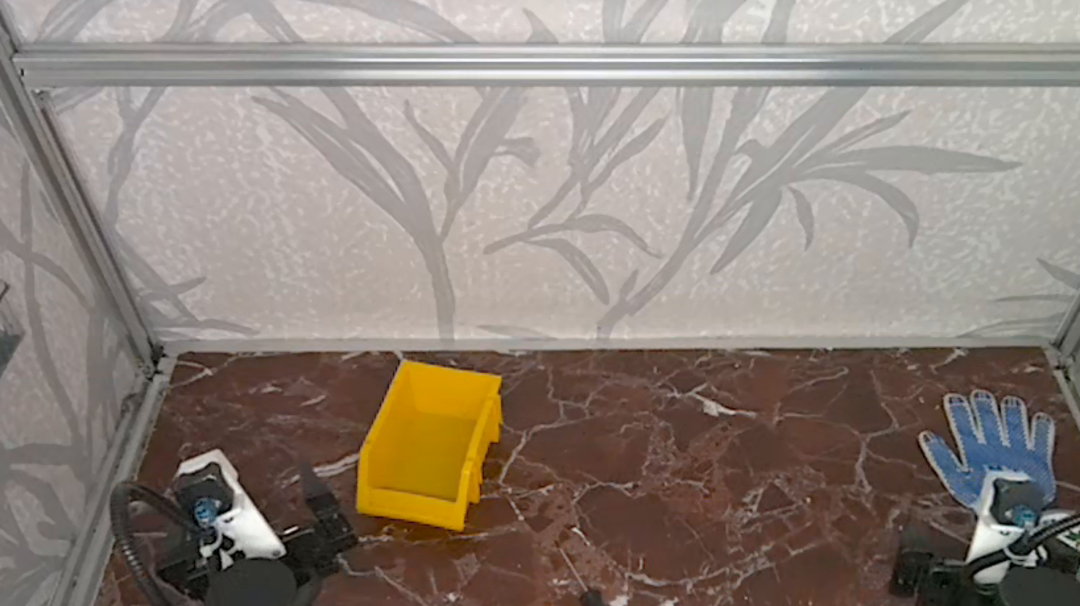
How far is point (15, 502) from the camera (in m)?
1.004
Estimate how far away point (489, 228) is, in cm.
114.6
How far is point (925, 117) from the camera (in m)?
1.045
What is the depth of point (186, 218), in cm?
112.6
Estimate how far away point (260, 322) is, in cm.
125.3
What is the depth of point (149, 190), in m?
1.095
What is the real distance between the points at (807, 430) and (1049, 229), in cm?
37.1
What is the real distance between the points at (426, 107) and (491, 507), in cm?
43.7
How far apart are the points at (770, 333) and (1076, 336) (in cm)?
38.7
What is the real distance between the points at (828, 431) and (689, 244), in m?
0.280
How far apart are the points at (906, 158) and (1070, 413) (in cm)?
38.3
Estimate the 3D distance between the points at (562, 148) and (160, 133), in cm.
43.2
